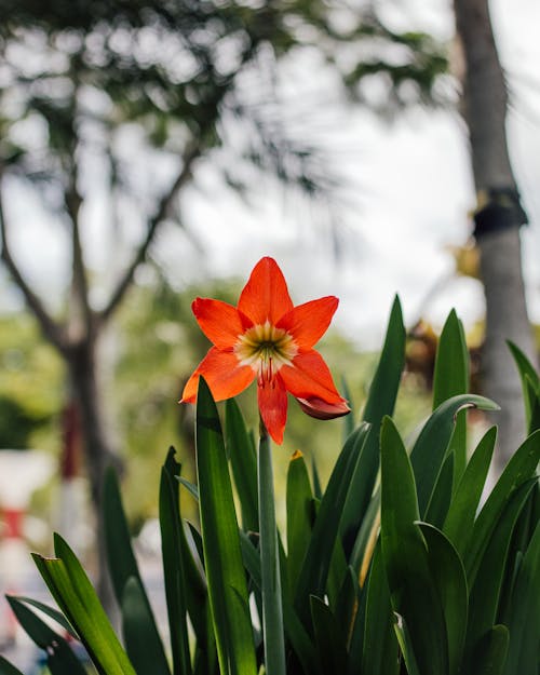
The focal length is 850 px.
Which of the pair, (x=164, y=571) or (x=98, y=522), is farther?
(x=98, y=522)

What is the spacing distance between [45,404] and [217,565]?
1797cm

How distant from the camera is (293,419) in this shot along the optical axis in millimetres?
11969

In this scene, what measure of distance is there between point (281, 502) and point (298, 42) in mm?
1872

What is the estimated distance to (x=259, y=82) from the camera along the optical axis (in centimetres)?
334

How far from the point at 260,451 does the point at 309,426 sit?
1205 centimetres

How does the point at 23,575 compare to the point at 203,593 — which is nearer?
the point at 203,593

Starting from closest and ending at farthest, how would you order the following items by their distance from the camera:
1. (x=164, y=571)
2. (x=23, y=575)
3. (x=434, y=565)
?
(x=434, y=565) < (x=164, y=571) < (x=23, y=575)

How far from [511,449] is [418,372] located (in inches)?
52.5

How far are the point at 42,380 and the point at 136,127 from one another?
1310cm

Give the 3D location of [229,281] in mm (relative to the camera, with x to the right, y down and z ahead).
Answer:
(-549, -762, 11586)

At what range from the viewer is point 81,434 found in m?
3.76

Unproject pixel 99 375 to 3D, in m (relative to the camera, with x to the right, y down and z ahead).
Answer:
(-0.74, 0.16, 3.70)

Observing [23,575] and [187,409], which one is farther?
[23,575]

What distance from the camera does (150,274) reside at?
3764mm

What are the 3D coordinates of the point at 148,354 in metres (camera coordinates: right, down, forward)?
(-1.53, 0.22, 10.79)

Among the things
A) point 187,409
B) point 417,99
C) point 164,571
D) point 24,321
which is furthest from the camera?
point 24,321

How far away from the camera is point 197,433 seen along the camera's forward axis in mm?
624

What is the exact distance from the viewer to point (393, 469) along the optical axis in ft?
1.96

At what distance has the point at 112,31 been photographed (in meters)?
3.25

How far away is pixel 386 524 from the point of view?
0.60 m

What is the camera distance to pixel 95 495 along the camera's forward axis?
352 centimetres

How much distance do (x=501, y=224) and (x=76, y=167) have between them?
106 inches
